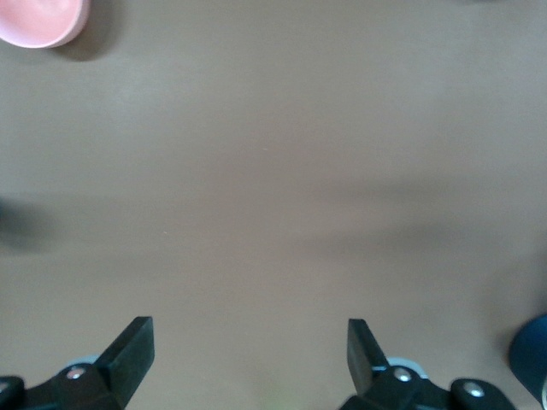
Input: whether point x=132, y=73 is farther from the viewer than point x=90, y=285
Output: No
Input: Point x=14, y=301 to point x=314, y=47, how far in cm? Leave out the unit.
Output: 62.5
Input: Give me the range from the camera to point x=14, y=301. I need it in cm. Leave out the unit.
Output: 54.8
Input: If I'm looking through this camera, how far away is point x=314, y=47 in cm? Leave out the unit.
Output: 45.1
Input: How far does the camera sit from point x=439, y=236 in cm? Leave out the unit.
Output: 52.2
Input: In this photo, does point x=515, y=206 lie less than 90 cm from the point the shot was taken from?
Output: Yes
